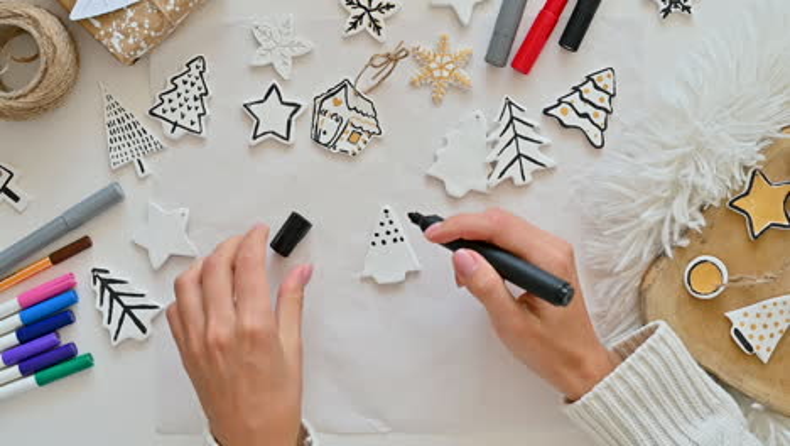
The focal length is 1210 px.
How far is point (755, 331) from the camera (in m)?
0.872
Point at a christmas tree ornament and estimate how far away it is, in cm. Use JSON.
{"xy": [127, 135], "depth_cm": 91.4}
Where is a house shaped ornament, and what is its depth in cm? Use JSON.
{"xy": [345, 120], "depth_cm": 90.9}
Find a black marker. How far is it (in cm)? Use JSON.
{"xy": [508, 266], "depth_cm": 81.7}
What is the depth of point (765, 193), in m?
0.874
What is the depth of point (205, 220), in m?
0.912
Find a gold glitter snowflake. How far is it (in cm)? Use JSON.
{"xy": [441, 68], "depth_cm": 90.6}
